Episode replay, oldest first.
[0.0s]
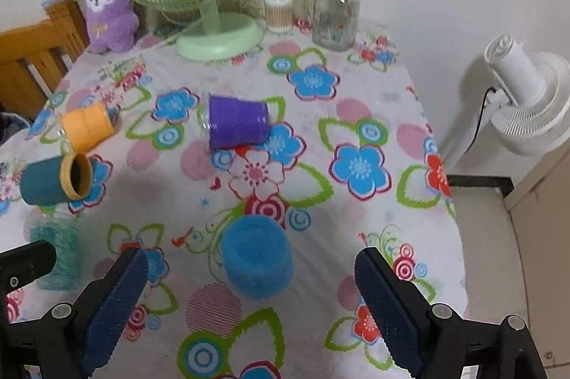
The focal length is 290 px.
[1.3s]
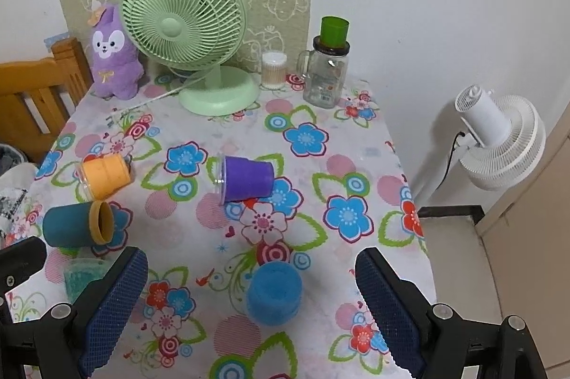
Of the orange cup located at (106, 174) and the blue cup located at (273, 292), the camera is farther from the orange cup.
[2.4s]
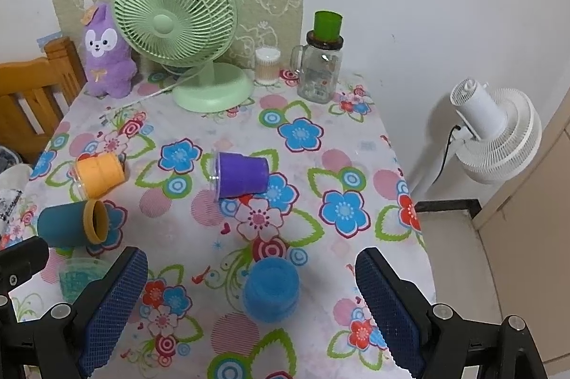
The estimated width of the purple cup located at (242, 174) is 7.8 cm.
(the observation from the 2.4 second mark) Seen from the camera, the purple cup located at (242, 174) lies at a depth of 40.2 cm.
